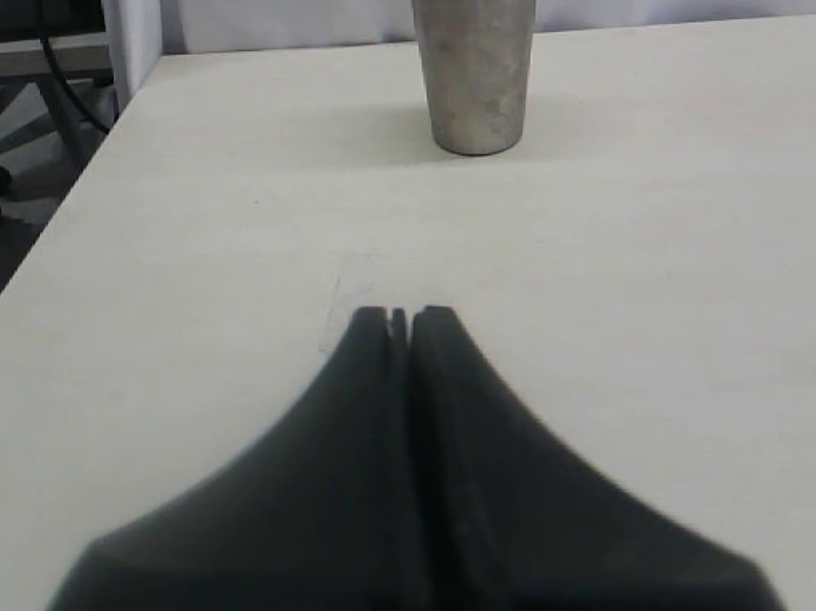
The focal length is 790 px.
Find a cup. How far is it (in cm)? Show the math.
Position in the image: (470, 21)
Edge pixels: (415, 18), (532, 32)
Span in pixels = sqrt((532 - 415)**2 + (32 - 18)**2) = 118 px
True span ~ 7.2 cm
Distance = focal length * true span / span in pixels = 790 * 7.2 / 118 = 48.2 cm
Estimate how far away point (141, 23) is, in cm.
63.2
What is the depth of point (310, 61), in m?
0.660
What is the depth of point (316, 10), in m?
0.665
